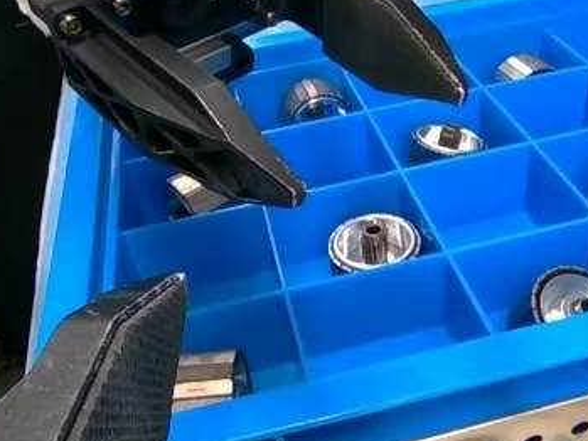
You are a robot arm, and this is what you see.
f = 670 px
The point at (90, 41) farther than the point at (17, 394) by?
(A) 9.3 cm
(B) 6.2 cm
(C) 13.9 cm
A
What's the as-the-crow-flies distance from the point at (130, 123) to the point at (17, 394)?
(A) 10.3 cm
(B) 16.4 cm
A
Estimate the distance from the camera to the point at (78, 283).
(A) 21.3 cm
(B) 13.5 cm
A
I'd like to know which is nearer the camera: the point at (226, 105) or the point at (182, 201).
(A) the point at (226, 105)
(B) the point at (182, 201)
A
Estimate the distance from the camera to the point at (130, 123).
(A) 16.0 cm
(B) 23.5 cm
A
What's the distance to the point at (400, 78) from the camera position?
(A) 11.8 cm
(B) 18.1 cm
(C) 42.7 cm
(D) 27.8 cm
B
